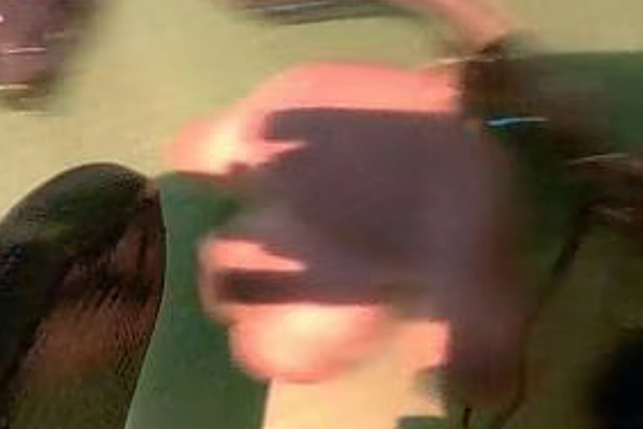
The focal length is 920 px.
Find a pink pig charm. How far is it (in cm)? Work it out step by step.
Pixel: (375, 220)
Edges: (328, 64), (363, 359)
Size in the image = sqrt((363 - 328)^2 + (359 - 64)^2) = 297 px
Real size ≈ 3.7 cm
Depth = focal length * real size / size in the image = 920 * 3.7 / 297 = 11.5 cm
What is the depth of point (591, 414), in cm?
11.0
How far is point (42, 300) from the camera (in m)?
0.072
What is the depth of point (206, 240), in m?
0.119
